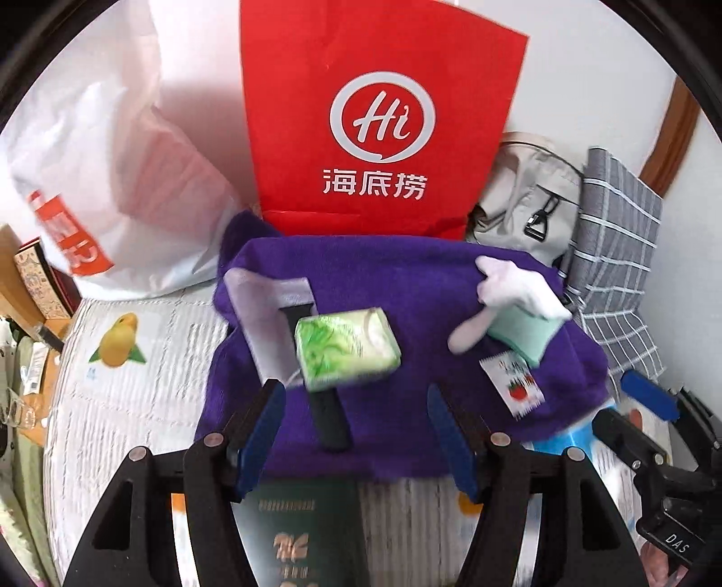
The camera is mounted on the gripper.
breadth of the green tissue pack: 3 inches
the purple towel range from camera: 11 inches
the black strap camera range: 8 inches
